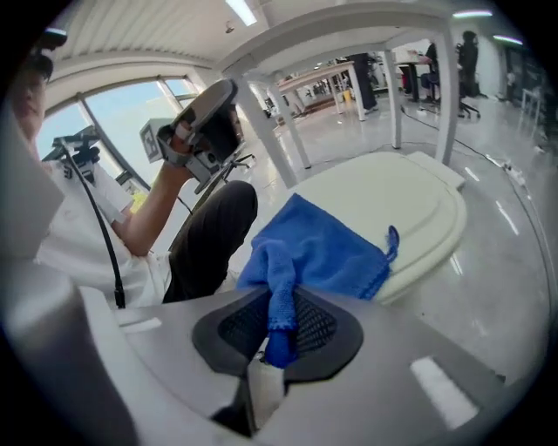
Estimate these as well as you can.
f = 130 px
**Question:** how far apart the spot at (230, 123) and the spot at (374, 115)
Use meters. Digits only.
**Answer:** 2.113

**Question:** Is the spot at (281, 96) less than 1.6 meters out from the lens? (Y/N)
**Answer:** Y.

**Question:** Tell me if the spot at (270, 135) is beyond 0.3 meters from the camera. (Y/N)
**Answer:** Y.

**Question:** Which is closer to where the photo was taken from, the spot at (194, 132) or the spot at (247, 103)?
**Answer:** spot at (194, 132)

